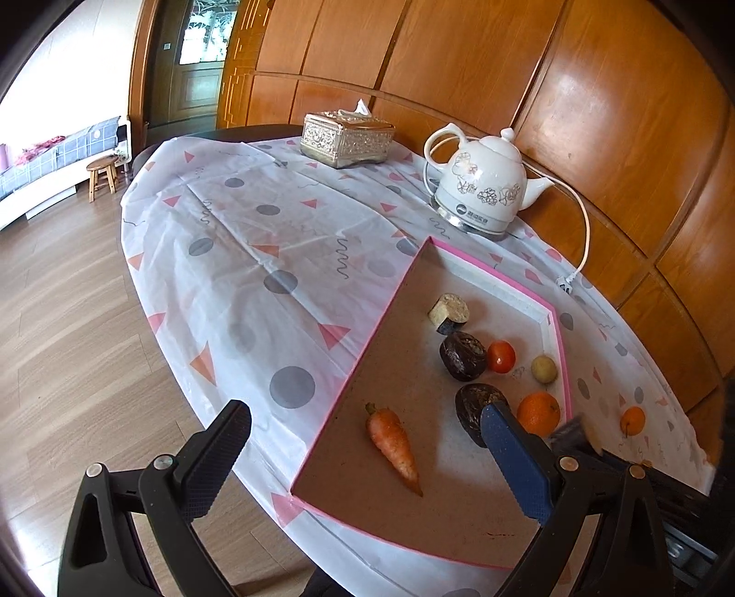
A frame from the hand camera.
depth order the pink-edged tray near (x=406, y=367) vs the spot at (x=443, y=104) - farther ... the spot at (x=443, y=104)
depth to the kettle near (x=485, y=191) ... 37.5 cm
depth at the spot at (x=412, y=524) ... 13.5 cm
the tissue box near (x=347, y=138) depth (from camera) ... 43.8 cm
the tomato near (x=501, y=356) depth estimate ... 22.0 cm
the tabletop near (x=239, y=257)–the tissue box near (x=347, y=138) distance ... 34.4 cm
camera range to the carrot near (x=393, y=441) ... 15.2 cm
nearer item, the spot at (x=537, y=291) vs the small pale fruit near (x=545, y=368) ... the small pale fruit near (x=545, y=368)
